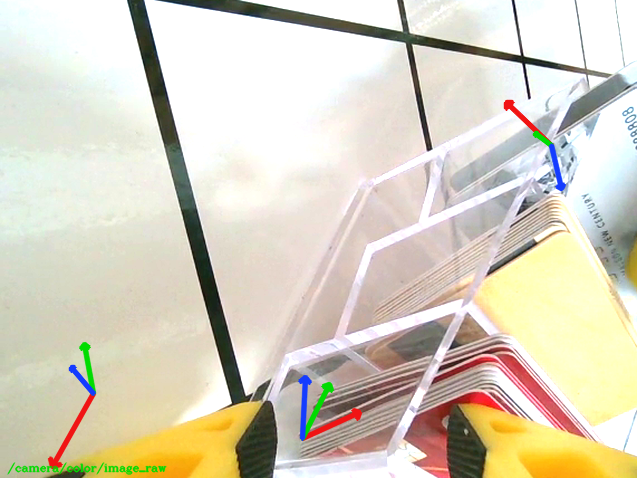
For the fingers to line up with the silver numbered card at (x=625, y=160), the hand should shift 6.7 centimetres to the right.
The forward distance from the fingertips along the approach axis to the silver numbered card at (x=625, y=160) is 4.2 centimetres.
